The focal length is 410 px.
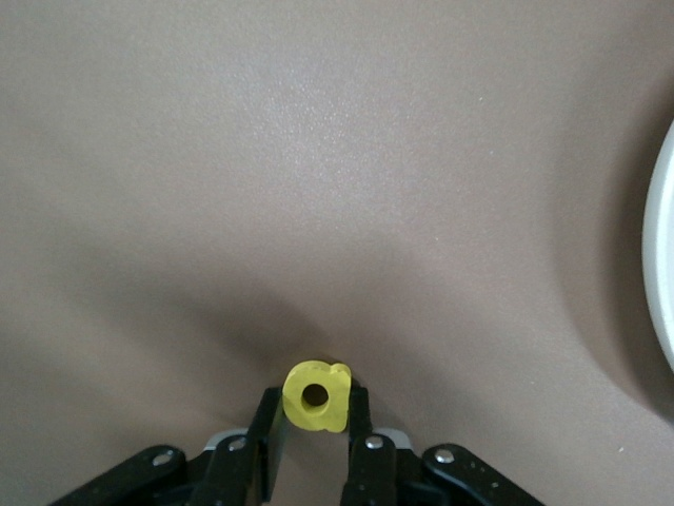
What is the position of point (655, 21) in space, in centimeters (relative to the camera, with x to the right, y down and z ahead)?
(11.6, -8.7, 14.9)

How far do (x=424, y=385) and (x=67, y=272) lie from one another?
0.466ft

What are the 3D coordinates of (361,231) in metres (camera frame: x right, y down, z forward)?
(0.008, -0.010, 0.154)

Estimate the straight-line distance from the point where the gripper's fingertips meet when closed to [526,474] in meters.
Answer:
0.091

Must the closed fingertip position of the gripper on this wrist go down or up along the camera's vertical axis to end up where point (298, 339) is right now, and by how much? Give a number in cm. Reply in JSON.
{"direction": "up", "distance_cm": 3.1}

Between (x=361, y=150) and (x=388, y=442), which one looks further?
(x=361, y=150)

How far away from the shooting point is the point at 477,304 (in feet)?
0.521

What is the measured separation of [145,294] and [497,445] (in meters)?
0.150

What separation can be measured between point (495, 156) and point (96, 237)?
0.497 ft

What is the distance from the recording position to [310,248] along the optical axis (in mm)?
153

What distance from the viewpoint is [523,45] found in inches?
5.88

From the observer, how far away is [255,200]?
151mm

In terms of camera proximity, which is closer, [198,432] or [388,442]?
[388,442]

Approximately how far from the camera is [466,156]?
0.153 meters

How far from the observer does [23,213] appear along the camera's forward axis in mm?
147

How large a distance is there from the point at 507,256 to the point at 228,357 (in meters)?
0.114

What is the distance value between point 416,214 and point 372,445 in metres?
0.082

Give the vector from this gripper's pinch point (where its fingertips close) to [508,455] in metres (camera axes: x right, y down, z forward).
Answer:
(0.079, 0.018, 0.001)

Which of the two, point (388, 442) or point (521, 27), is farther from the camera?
point (521, 27)

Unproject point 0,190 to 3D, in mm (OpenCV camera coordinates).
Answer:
(-123, -24, 147)

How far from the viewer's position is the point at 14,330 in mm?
151

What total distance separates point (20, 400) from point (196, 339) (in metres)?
0.070

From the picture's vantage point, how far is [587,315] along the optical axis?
0.526 feet

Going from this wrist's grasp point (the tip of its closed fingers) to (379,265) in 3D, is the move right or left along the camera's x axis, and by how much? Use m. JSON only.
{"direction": "right", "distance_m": 0.025}

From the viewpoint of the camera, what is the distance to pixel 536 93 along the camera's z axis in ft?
0.496
